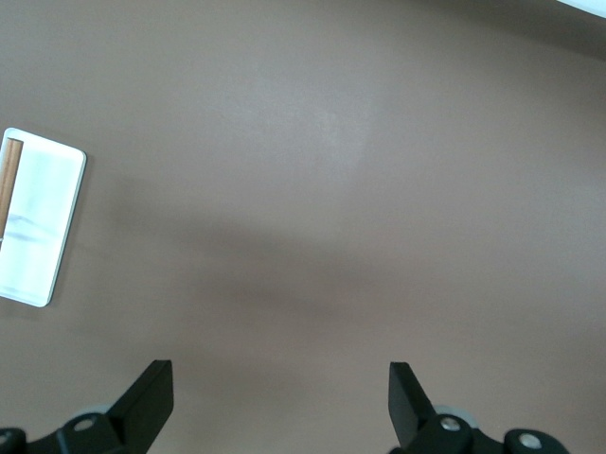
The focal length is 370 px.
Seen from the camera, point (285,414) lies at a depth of 59 cm.
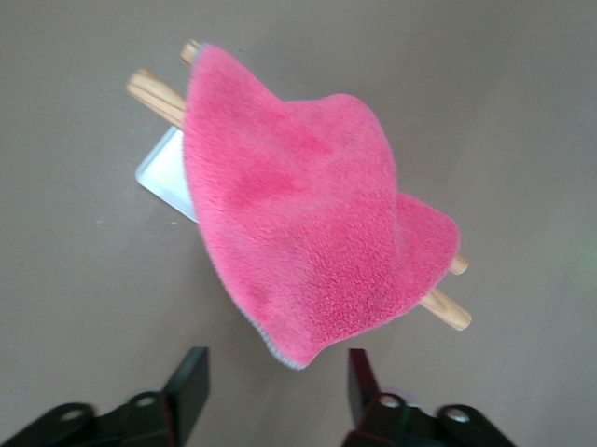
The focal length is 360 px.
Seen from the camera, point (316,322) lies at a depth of 17 cm.
